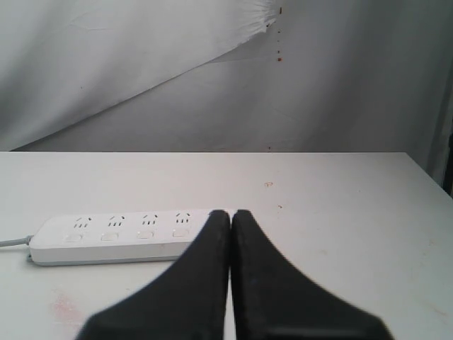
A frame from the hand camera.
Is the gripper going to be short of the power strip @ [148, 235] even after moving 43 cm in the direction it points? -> No
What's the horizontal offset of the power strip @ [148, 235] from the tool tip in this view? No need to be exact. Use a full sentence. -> The lateral move that lines the hand up with the power strip @ [148, 235] is 9 cm to the left.
